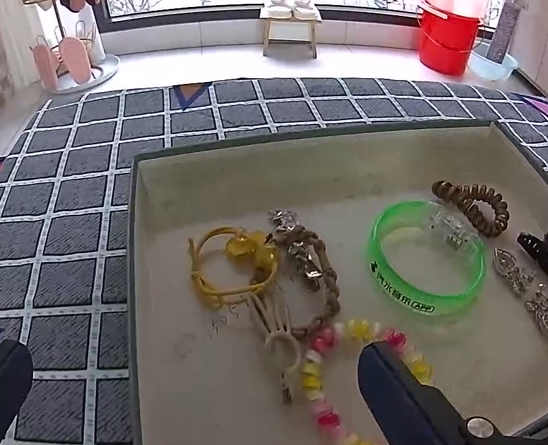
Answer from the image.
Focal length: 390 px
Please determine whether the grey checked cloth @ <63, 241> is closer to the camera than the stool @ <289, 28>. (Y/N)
Y

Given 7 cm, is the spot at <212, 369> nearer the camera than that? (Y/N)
N

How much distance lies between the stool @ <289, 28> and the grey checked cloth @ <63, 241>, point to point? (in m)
Close to 1.719 m.

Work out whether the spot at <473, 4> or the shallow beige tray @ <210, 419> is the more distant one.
The spot at <473, 4>.

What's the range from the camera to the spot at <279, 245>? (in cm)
The depth is 21.3 cm.

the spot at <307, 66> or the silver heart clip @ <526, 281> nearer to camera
The closer one is the silver heart clip @ <526, 281>.

